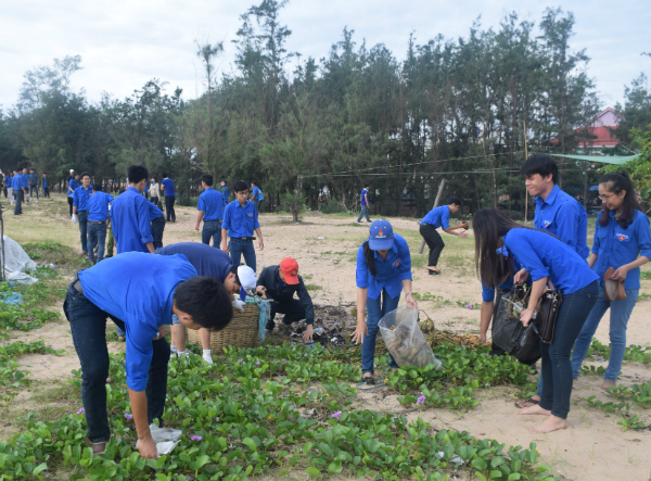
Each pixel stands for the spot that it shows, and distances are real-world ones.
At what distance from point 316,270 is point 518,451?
22.8ft

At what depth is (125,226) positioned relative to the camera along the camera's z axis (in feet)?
16.7

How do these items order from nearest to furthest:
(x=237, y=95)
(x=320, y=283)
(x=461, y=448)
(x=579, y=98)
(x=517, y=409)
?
(x=461, y=448), (x=517, y=409), (x=320, y=283), (x=579, y=98), (x=237, y=95)

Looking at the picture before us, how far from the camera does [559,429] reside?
3.35 meters

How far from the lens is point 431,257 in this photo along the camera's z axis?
32.1 feet

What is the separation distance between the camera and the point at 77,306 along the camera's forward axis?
104 inches

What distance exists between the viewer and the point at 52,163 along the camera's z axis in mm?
36219

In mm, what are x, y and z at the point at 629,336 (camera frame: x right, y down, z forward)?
(3783, 1187, 6008)

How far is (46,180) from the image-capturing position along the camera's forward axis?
27.2m

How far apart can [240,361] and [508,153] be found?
1183 inches

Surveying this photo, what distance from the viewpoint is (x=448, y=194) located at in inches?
1332

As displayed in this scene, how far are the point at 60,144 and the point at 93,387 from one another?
40.5m

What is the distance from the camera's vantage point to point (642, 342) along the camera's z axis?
18.8ft

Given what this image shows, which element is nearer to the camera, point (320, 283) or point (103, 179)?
point (320, 283)

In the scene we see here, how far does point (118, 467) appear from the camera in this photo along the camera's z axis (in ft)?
8.38

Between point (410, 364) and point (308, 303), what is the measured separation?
1587mm

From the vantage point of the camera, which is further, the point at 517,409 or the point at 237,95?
the point at 237,95

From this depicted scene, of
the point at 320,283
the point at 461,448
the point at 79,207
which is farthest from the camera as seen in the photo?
the point at 79,207

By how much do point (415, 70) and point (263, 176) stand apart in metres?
15.0

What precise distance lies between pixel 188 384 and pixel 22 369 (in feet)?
5.92

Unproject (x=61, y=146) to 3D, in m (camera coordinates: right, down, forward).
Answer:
(-20.41, -7.29, 37.34)

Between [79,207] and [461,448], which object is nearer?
[461,448]

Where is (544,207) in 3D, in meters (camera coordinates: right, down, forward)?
(1.72, -0.26, 3.81)
